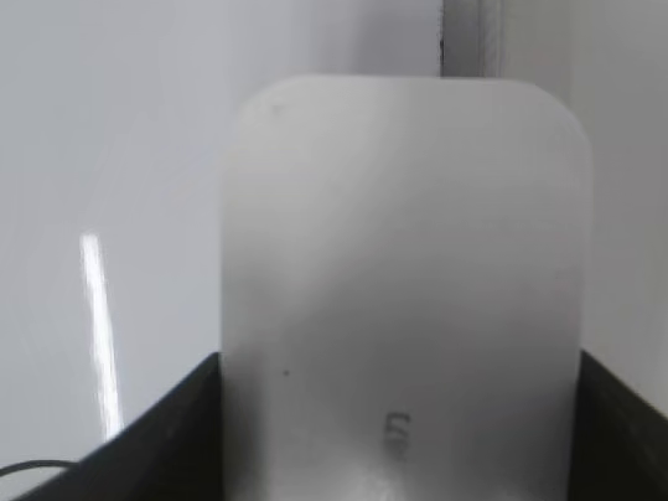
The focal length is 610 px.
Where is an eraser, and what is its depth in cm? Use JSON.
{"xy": [403, 261], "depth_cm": 9.7}
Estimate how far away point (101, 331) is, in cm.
21.7
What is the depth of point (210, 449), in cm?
9.6
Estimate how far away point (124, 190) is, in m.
0.208
